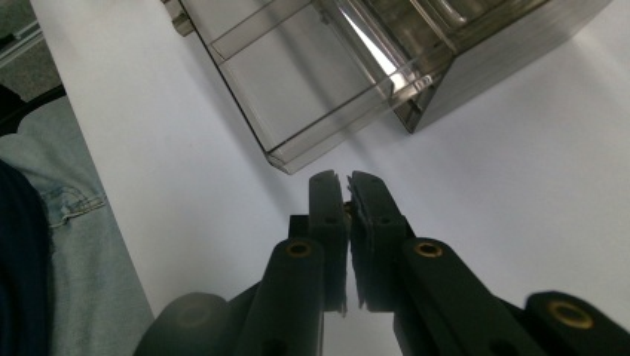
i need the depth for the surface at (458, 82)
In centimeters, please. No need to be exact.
From the lens, the surface at (458, 82) is about 16 centimeters away.
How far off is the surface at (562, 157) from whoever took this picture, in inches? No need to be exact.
The surface at (562, 157) appears at a camera distance of 8 inches.
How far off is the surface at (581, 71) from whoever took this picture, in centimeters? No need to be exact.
The depth of the surface at (581, 71) is 22 centimeters.
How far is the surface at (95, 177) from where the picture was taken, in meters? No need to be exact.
The distance between the lens and the surface at (95, 177) is 0.34 meters.
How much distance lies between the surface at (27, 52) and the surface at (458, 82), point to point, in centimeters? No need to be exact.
The surface at (458, 82) lies at a distance from the surface at (27, 52) of about 148 centimeters.
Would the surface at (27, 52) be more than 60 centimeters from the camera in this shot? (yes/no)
yes
